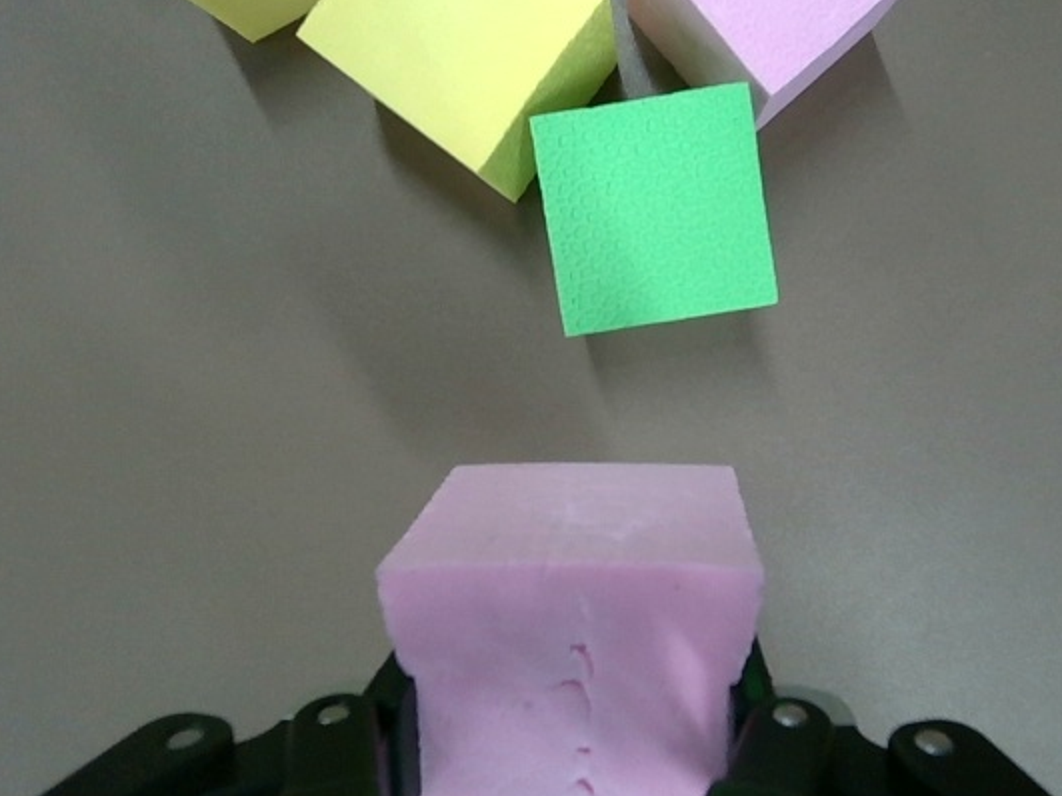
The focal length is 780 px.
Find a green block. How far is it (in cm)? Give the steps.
Position in the image: (651, 181)
Edge pixels: (638, 100), (673, 318)
Apparent size = √((673 − 638)² + (318 − 100)²) = 221 px
True size ≈ 5.9 cm
Depth = focal length × true size / apparent size = 780 × 5.9 / 221 = 20.8 cm
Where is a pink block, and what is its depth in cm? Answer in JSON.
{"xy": [571, 607], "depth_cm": 12.0}
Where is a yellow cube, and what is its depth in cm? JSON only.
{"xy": [469, 27], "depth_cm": 20.6}
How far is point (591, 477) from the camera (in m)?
0.154
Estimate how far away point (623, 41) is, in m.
0.265
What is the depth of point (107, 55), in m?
0.266
